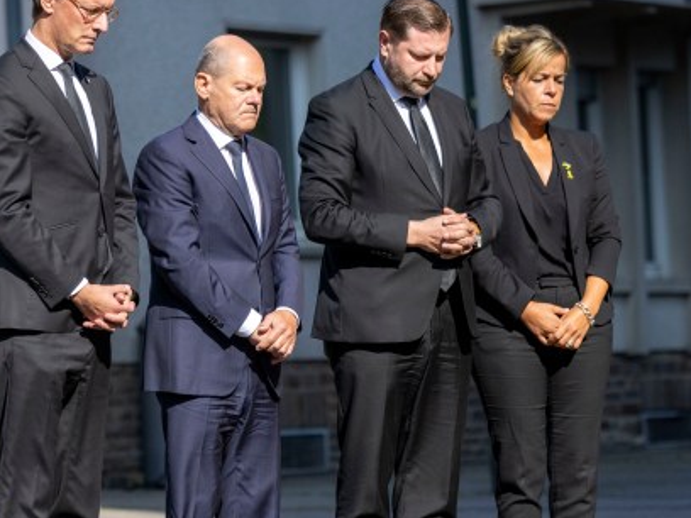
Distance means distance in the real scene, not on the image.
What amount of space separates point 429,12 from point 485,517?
8208mm

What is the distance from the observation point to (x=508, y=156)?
9219 millimetres

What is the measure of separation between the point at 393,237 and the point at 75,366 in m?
1.14

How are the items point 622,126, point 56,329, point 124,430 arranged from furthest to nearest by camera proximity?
point 622,126
point 124,430
point 56,329

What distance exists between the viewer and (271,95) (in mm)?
22491

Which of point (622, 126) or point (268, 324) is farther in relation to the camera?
point (622, 126)

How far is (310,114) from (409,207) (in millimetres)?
470

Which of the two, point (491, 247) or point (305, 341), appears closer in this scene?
point (491, 247)

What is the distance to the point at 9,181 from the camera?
7928mm

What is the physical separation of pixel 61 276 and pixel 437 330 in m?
1.46

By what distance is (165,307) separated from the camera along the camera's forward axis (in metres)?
8.21

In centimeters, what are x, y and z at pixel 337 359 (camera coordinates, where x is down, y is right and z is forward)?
(33, -2, 870)

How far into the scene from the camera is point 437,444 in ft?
28.8

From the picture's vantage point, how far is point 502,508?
29.7 ft

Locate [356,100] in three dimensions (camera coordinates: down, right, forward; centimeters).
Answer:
(-51, 4, 871)

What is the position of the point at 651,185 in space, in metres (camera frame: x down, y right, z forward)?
(-0.72, 2.99, 26.27)

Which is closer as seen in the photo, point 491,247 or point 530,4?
point 491,247

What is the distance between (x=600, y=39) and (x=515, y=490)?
16647 mm

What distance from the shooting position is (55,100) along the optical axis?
8033 millimetres

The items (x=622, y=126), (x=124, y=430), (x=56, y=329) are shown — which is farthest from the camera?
(x=622, y=126)

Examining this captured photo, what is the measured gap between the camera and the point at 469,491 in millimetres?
19224

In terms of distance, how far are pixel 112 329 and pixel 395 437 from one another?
1.07m

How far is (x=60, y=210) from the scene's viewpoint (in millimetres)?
8047
